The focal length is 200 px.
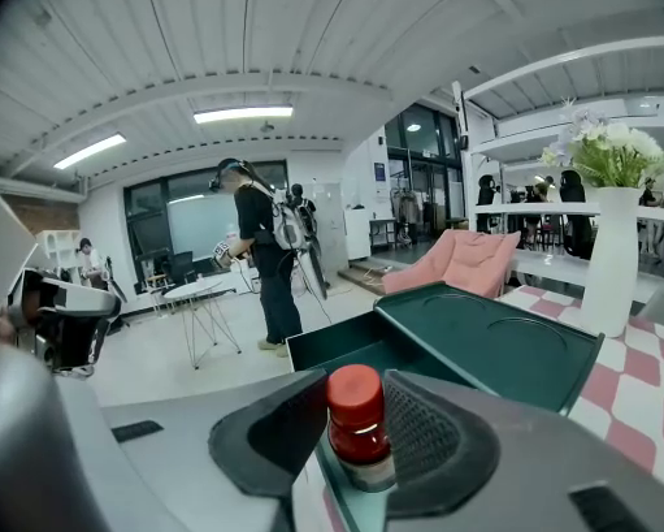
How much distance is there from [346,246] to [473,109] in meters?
7.112

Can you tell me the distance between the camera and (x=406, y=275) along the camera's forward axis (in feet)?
4.267

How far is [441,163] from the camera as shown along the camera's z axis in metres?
5.240

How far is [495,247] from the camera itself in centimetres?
94.6

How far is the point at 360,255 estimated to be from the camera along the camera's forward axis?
4.138 meters

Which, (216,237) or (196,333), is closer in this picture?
(196,333)

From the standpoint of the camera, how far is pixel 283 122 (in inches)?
120.17

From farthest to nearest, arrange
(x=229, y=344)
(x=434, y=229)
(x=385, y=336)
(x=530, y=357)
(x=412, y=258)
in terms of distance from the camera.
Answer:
(x=434, y=229), (x=412, y=258), (x=229, y=344), (x=385, y=336), (x=530, y=357)

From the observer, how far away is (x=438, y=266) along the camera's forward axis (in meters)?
1.305

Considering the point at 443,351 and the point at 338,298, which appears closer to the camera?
the point at 443,351

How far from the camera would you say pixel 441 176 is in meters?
5.318

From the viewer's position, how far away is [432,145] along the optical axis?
17.045 ft

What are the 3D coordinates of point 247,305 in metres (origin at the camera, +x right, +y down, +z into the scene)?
(-1.341, 0.603, 2.983)

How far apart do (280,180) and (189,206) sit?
2.019 meters

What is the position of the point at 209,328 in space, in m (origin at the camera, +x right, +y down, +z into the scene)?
(-1.547, 0.760, 2.228)

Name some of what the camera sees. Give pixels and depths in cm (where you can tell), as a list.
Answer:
- open dark green box [335, 358]: 26.9 cm
- small bottle [357, 428]

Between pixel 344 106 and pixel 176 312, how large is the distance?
172.62 inches

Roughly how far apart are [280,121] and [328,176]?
1508 mm
